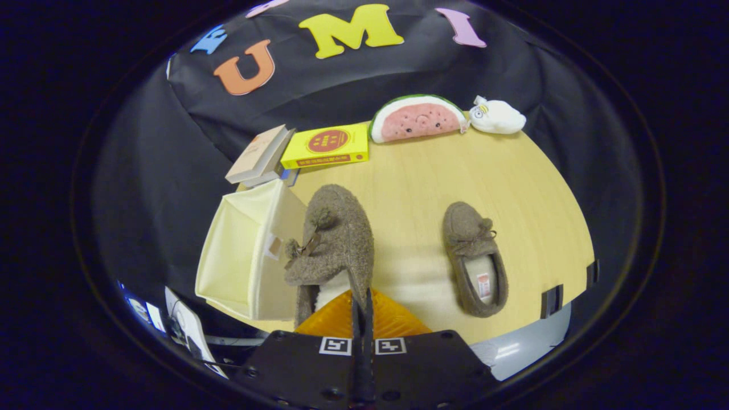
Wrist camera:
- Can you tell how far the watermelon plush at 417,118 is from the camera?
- 0.442 meters
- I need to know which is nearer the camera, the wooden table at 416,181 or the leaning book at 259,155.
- The wooden table
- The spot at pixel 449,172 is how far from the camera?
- 0.414 meters
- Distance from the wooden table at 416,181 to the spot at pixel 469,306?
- 0.324 meters
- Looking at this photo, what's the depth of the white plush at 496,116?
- 0.386 meters
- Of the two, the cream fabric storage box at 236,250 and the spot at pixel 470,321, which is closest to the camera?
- The spot at pixel 470,321
